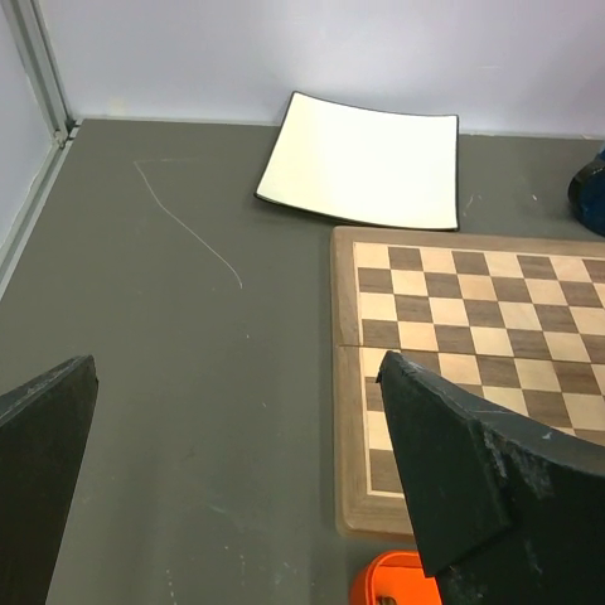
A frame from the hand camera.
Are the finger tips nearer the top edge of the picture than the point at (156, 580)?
Yes.

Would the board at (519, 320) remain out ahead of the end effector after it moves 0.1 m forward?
Yes

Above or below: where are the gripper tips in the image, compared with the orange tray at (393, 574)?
In the image, the gripper tips are above the orange tray at (393, 574).

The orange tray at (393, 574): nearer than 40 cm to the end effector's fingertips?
Yes

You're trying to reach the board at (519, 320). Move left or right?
Right for the board at (519, 320).

